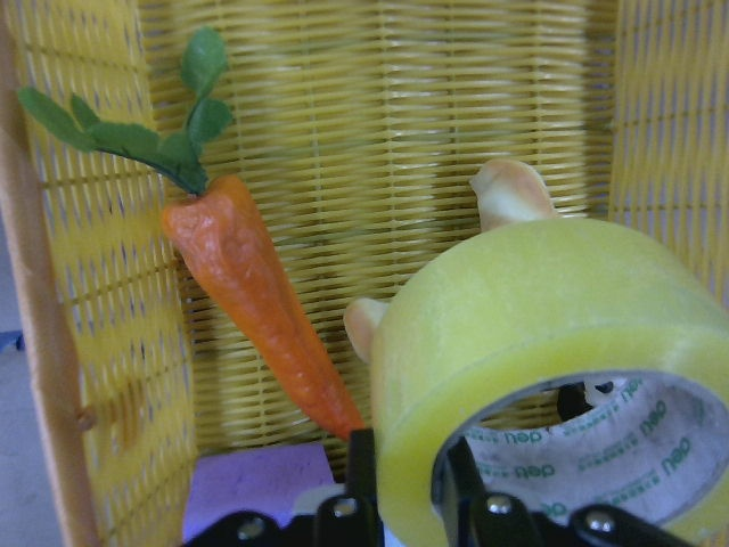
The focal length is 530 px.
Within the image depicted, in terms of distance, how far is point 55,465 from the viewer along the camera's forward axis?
0.183m

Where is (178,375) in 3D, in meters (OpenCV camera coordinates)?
(-0.087, 0.047, 0.237)

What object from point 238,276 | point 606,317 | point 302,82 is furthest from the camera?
point 302,82

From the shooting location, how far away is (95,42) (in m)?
0.195

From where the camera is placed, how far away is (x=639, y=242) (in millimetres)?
137

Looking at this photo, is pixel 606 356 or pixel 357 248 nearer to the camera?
pixel 606 356

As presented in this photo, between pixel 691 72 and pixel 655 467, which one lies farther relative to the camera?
pixel 691 72

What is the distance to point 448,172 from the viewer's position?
0.245 meters

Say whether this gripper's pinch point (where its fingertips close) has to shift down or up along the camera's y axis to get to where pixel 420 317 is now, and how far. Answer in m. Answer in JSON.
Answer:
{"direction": "up", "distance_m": 0.047}

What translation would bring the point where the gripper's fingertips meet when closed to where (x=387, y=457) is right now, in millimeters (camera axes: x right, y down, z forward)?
(-7, -13, -27)

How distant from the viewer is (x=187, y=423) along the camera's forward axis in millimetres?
243

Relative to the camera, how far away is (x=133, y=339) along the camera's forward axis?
0.698 ft

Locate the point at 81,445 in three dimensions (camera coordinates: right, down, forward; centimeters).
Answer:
(-10.5, 6.3, 18.9)

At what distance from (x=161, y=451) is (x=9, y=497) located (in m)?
0.090

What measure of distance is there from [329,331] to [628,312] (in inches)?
6.25

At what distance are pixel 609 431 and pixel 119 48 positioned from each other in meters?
0.234

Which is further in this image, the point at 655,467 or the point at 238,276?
the point at 238,276

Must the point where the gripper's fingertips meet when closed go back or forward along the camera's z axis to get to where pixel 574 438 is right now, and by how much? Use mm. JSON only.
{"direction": "forward", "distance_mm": 30}

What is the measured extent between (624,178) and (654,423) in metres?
0.123

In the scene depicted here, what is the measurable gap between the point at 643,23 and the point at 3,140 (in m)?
0.256

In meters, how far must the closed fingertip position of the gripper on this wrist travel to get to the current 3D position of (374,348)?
0.037

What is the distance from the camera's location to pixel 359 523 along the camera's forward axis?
0.109 meters

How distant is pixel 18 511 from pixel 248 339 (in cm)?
14.7

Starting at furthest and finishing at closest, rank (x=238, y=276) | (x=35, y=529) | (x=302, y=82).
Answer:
(x=35, y=529)
(x=302, y=82)
(x=238, y=276)

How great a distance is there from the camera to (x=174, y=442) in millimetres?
235

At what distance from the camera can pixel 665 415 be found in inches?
6.60

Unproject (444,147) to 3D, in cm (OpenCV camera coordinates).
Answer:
(3.4, -5.7, 24.3)
